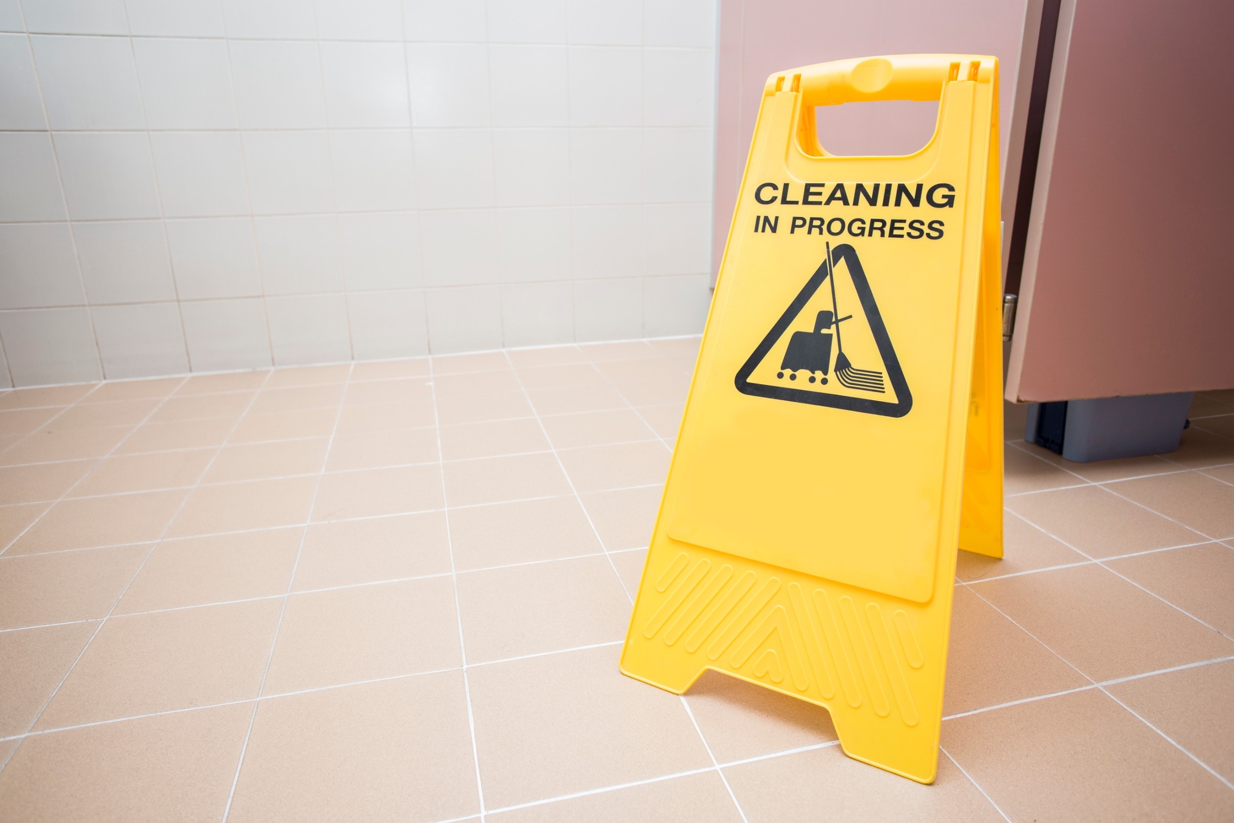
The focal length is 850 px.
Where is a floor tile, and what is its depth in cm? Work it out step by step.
Pixel: (574, 728)
Edges: (475, 723), (697, 733)
Size in the image = √((697 − 475)² + (733 − 723)²) = 222 px
Actual size ≈ 19.6 cm
Depth = focal length × actual size / size in the image = 850 × 19.6 / 222 = 75.0 cm
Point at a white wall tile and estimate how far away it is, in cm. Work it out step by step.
Pixel: (89, 81)
Edges: (30, 38), (144, 121)
Size in the image = √((144 − 30)² + (121 − 38)²) = 141 px
Actual size ≈ 26.5 cm
Depth = focal length × actual size / size in the image = 850 × 26.5 / 141 = 159.8 cm
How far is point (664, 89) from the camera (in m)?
1.886
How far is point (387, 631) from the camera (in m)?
0.890
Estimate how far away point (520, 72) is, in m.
1.798
